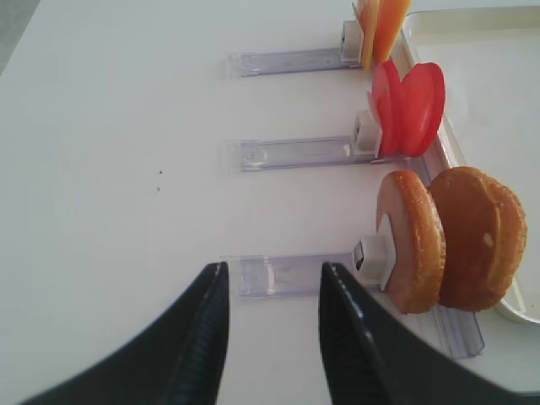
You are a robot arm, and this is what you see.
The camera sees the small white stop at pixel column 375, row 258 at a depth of 29.0 centimetres.
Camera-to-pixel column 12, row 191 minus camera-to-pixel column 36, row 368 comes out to 9.4 centimetres.
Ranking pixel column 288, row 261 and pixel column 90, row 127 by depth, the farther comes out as pixel column 90, row 127.
